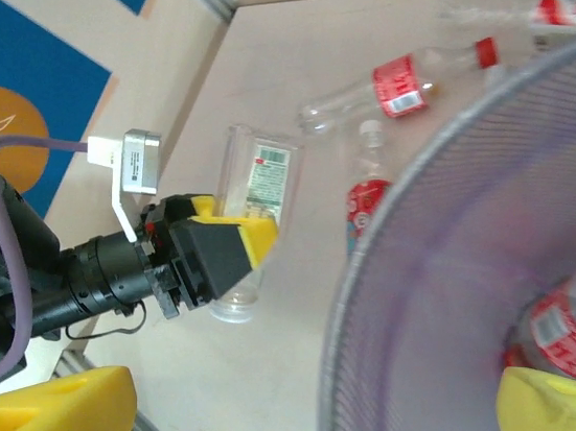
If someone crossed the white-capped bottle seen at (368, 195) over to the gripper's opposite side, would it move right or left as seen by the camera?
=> left
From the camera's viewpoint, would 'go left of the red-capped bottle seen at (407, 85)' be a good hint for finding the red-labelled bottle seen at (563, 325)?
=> no
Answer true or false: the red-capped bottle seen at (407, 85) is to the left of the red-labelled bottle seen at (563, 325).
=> true
